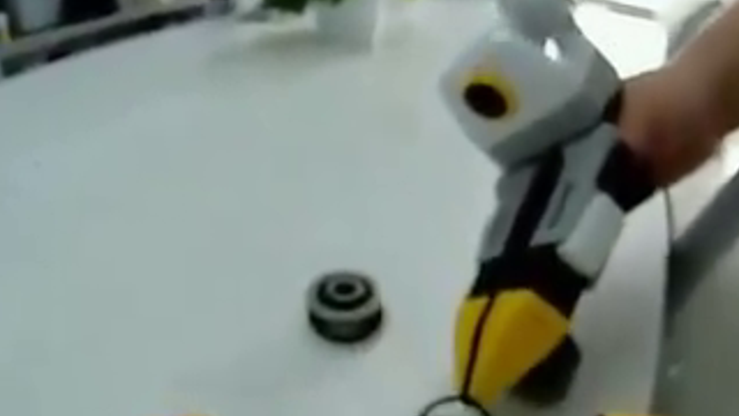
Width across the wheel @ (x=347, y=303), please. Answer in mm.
39 mm
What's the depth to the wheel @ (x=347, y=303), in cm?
25.6 cm
